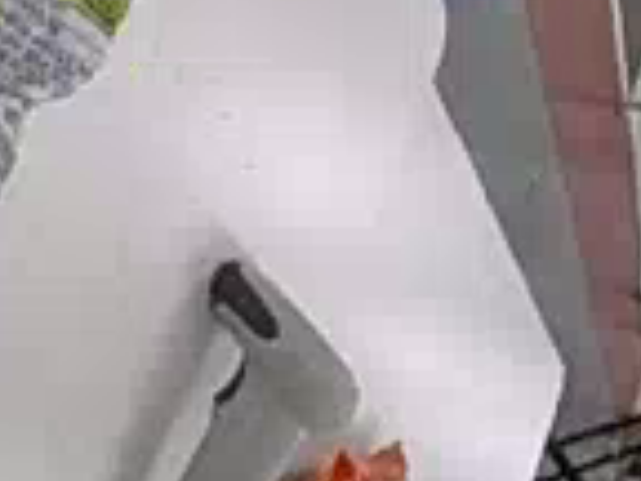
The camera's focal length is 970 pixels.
What's the z-distance of point (220, 425) from the camera, in meters? Number only. 0.464
What's the depth to point (474, 104), in meters? Number only. 3.297
How much farther than point (313, 242) is point (460, 389) from the camera, in meters? Number only. 0.544
closer to camera: point (202, 447) or point (558, 122)? point (202, 447)
Give the depth of point (612, 2) relative to the camera. In meters, please. Number only. 4.792
Any idea how far point (202, 447) is from point (460, 389), in meters? Number only. 0.720
